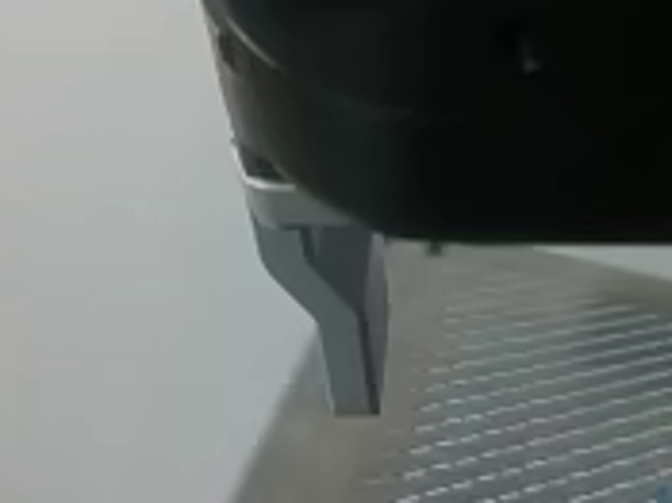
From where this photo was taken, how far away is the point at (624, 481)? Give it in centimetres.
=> It's about 49.2 centimetres away.
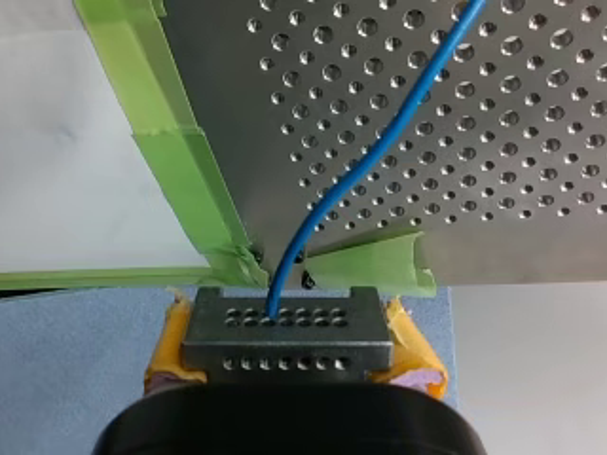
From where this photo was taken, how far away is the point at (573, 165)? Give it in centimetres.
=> It's about 30.8 centimetres away.
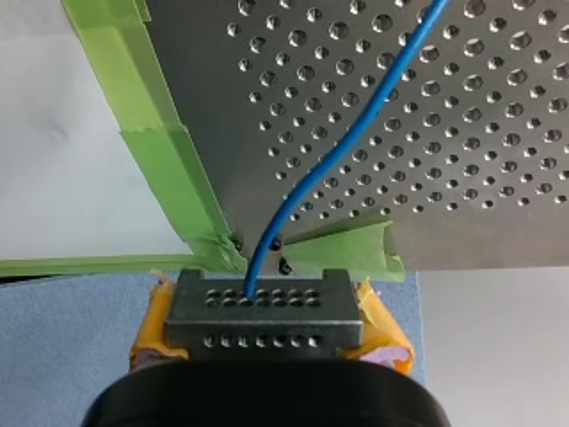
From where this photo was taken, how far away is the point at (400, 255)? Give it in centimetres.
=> It's about 38.8 centimetres away.
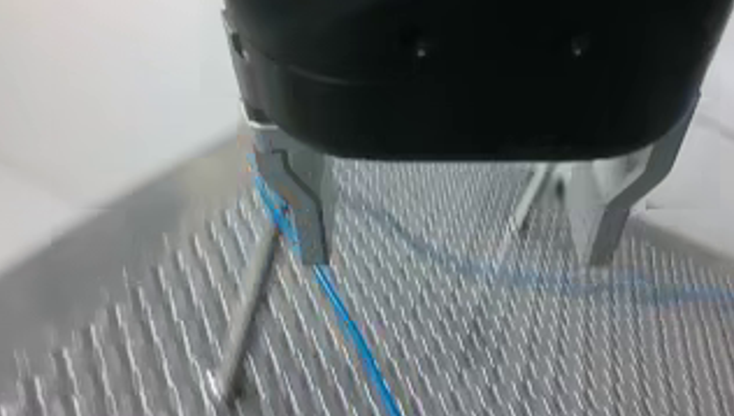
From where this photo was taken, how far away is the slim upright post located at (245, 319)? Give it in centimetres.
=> It's about 32.8 centimetres away.
